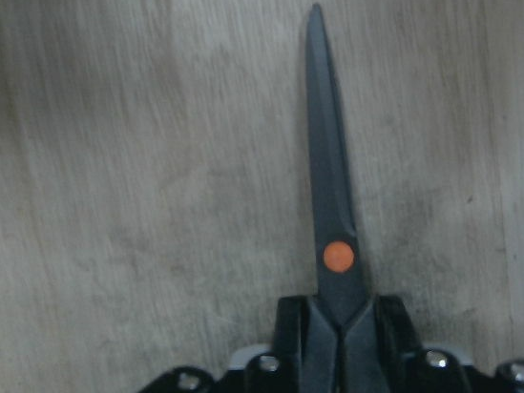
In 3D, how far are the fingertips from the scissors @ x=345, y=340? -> I'd put it at 1.6 cm.
